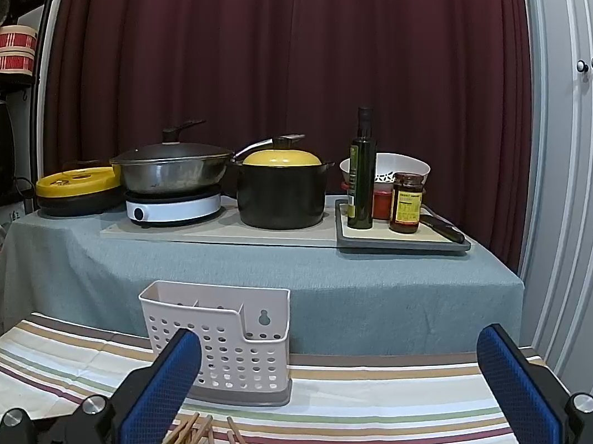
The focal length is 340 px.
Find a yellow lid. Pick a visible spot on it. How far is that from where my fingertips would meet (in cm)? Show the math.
Where the fingertips would meet: at (342, 331), depth ≈ 12.9 cm
Yellow lid: at (274, 157), depth ≈ 73.6 cm
Forward = object depth − fingertip depth = 73.6 − 12.9 = 60.7 cm
Right of the fingertips ≈ -14.7 cm
Down from the fingertips ≈ -21.5 cm
Straight-line distance = √(forward² + right² + down²) = √(60.7² + (-14.7)² + (-21.5)²) = 66.1 cm
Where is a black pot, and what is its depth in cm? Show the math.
Position in the image: (277, 197)
Edge pixels: (237, 196), (325, 196)
Apparent size = 325 − 237 = 88 px
Actual size ≈ 20.9 cm
Depth = focal length × actual size / apparent size = 340 × 20.9 / 88 = 80.7 cm
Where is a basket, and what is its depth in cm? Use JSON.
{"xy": [240, 327], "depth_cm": 36.6}
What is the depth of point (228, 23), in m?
0.934
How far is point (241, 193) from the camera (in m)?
0.782
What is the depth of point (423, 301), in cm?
62.5
